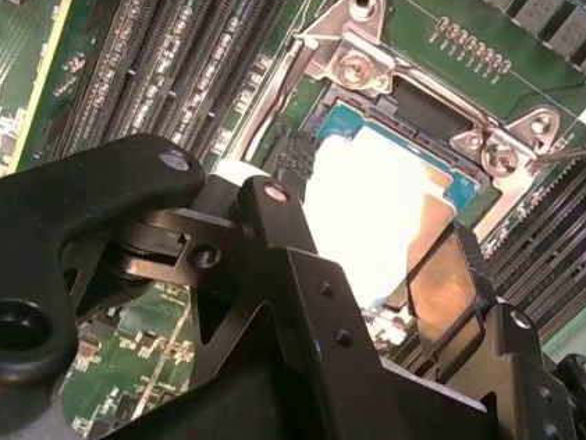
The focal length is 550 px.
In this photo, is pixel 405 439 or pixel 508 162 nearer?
pixel 405 439

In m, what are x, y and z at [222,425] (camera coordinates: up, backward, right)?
(-0.024, -0.066, -0.008)

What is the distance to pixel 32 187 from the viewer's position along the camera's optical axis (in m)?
0.082

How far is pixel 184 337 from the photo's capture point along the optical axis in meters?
0.188

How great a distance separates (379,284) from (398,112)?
0.162ft

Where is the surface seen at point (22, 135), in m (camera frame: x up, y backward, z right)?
(0.017, -0.115, -0.053)

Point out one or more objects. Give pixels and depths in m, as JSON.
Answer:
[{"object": "cpu", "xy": [368, 192], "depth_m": 0.142}]

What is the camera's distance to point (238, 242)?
106 mm

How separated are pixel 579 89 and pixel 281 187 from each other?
0.081 meters

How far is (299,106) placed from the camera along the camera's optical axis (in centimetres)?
14.0

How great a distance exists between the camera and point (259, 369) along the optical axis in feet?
0.251

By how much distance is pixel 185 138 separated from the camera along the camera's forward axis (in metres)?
0.146

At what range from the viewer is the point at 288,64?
134 mm

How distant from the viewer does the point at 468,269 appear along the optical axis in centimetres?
13.2

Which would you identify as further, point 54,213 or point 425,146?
point 425,146

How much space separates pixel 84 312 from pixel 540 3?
0.375 feet

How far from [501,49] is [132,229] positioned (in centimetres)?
9.5

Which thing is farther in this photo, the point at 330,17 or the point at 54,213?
the point at 330,17
